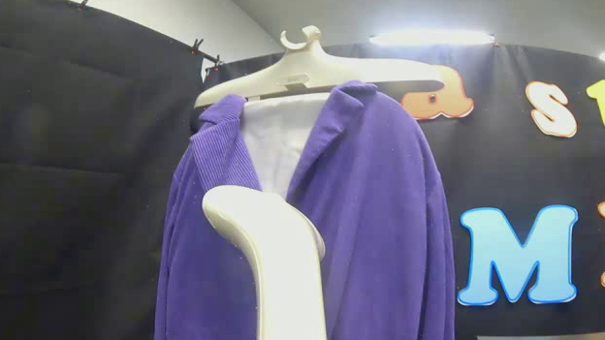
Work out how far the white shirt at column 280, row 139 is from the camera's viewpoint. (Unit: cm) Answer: 40.3 centimetres
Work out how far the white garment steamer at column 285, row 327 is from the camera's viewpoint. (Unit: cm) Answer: 11.2 centimetres
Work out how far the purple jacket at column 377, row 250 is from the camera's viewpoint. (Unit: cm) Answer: 30.1 centimetres
